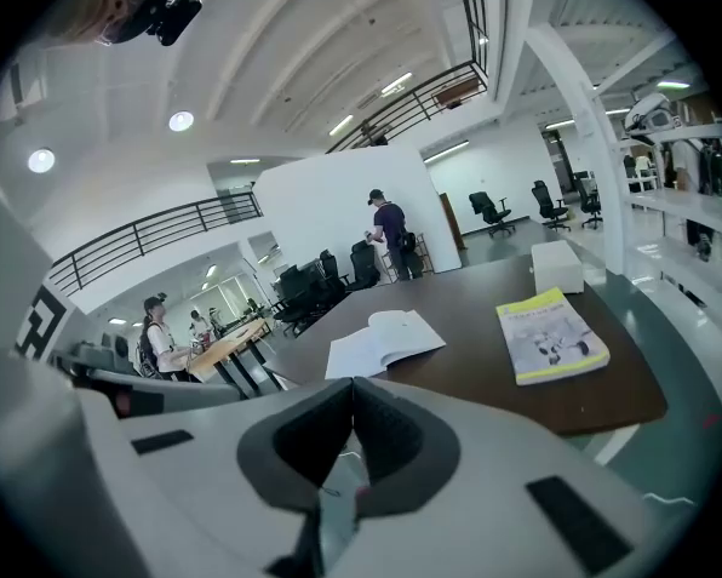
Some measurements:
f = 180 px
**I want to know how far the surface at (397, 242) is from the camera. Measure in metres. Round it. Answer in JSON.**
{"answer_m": 2.3}

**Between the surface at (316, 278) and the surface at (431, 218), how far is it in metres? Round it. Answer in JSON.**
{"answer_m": 2.3}

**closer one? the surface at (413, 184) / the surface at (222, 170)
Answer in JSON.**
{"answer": "surface at (413, 184)"}

